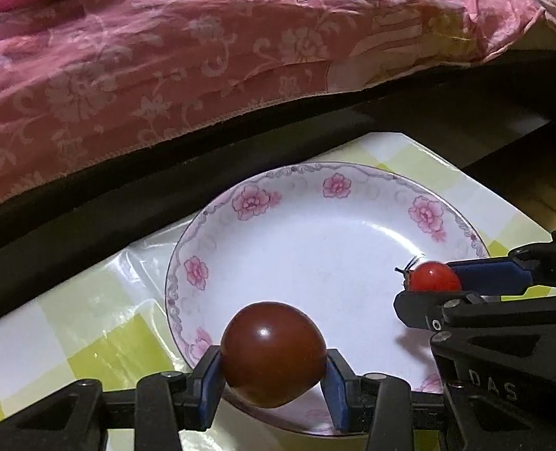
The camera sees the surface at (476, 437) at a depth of 2.4 in.
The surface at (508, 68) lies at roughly 18.5 in from the camera.
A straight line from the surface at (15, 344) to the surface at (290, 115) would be 10.4 in long.
